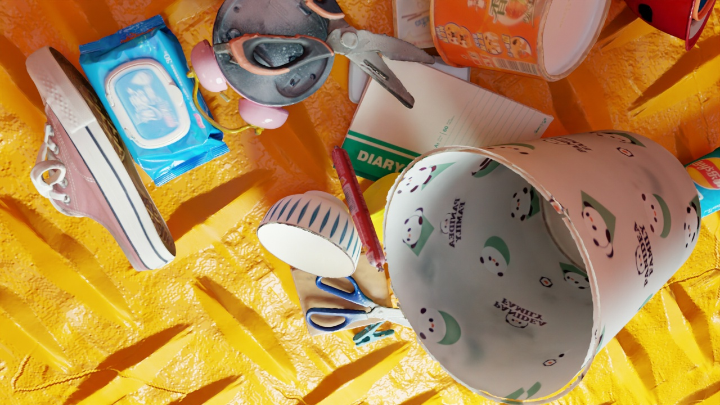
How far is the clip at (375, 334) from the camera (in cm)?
67.9
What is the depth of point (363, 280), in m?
0.640
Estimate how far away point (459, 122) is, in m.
0.582
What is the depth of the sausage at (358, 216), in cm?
54.9
